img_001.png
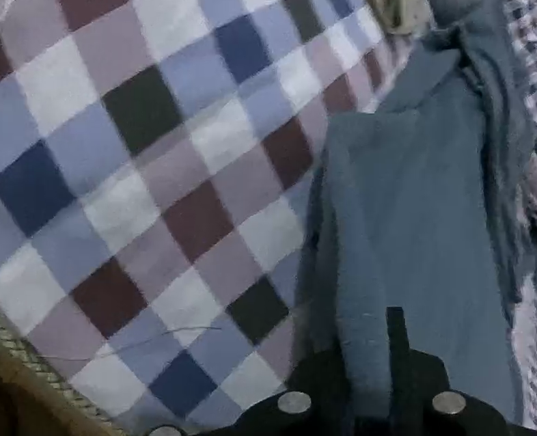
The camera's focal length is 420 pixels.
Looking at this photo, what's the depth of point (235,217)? about 17.1 centimetres
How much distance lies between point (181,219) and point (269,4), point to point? about 10.1 centimetres
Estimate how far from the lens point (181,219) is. about 15.9 centimetres
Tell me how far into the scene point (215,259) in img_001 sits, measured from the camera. about 16.9 centimetres
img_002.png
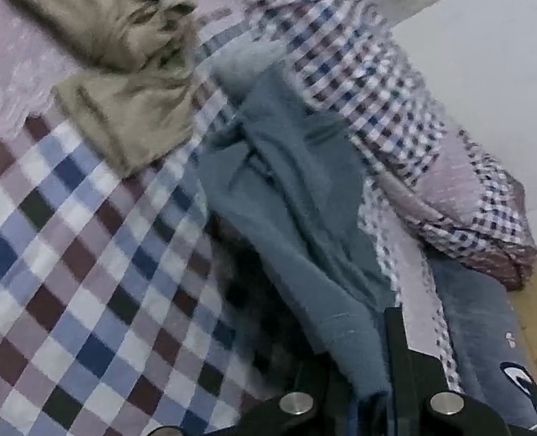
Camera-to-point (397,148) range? about 105.2 centimetres
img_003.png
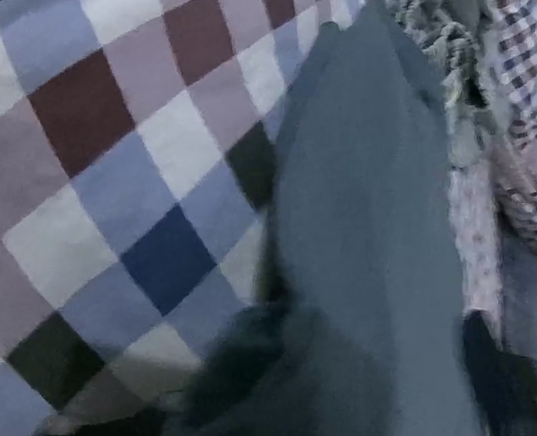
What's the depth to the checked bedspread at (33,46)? about 8.6 centimetres
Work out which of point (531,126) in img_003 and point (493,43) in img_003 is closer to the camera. point (493,43) in img_003
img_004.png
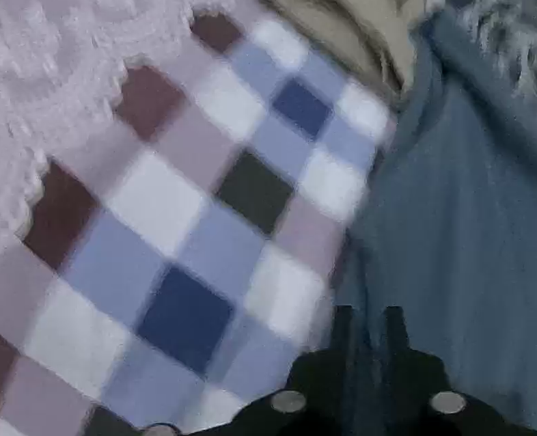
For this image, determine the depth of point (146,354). about 10.7 centimetres
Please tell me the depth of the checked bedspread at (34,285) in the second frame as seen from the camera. about 26.0 centimetres
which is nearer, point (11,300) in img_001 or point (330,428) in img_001 point (330,428) in img_001
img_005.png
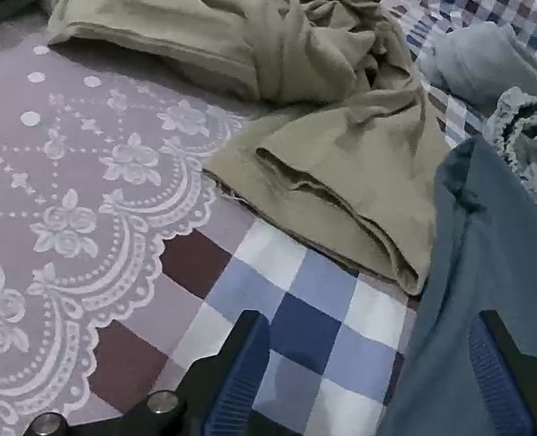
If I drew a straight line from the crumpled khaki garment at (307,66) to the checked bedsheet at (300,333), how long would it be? about 13.7 centimetres
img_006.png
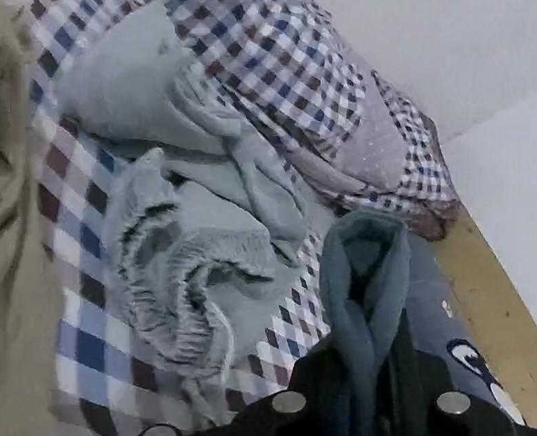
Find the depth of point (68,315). about 24.3 centimetres
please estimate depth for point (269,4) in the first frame about 17.2 centimetres
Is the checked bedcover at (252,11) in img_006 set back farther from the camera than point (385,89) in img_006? nope
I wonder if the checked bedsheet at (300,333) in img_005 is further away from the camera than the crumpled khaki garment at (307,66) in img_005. nope
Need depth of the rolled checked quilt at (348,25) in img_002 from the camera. about 93.9 centimetres
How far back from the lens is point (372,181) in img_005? about 19.2 centimetres
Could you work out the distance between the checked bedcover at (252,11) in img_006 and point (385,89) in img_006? about 70.3 centimetres
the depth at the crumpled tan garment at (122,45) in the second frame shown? about 37.2 centimetres
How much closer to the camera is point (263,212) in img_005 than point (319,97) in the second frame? 83.5 centimetres
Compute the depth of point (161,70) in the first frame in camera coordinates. about 14.4 centimetres
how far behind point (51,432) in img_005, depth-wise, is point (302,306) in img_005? about 8.5 centimetres
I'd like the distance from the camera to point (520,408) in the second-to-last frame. about 6.7 centimetres
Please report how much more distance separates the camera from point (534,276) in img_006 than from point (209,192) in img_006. about 79.6 centimetres
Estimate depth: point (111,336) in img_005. about 12.4 centimetres
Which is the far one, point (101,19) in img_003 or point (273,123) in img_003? point (273,123) in img_003
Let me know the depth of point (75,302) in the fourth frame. about 10.2 centimetres
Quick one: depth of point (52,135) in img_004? about 10.8 centimetres
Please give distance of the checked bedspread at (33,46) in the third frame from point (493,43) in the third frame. about 60.3 centimetres
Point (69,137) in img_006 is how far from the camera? about 33.2 centimetres
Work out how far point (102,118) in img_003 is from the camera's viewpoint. about 10.3 centimetres
